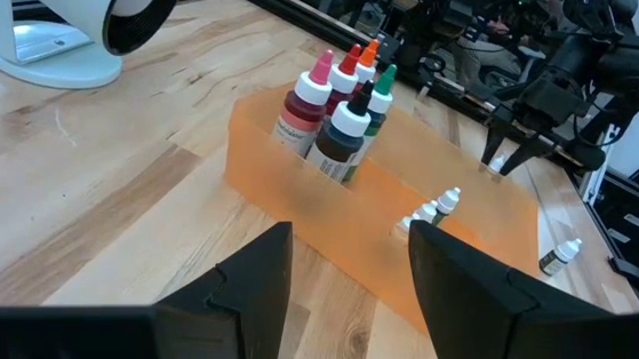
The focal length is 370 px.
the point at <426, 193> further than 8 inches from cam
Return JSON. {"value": true}
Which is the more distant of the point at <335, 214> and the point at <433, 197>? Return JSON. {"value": "point at <433, 197>"}
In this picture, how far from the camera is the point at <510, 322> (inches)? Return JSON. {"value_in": 2.3}
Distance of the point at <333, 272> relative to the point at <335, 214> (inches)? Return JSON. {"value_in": 2.0}
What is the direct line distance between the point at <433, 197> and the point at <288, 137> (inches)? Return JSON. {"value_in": 8.3}
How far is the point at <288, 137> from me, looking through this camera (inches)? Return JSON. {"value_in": 12.4}
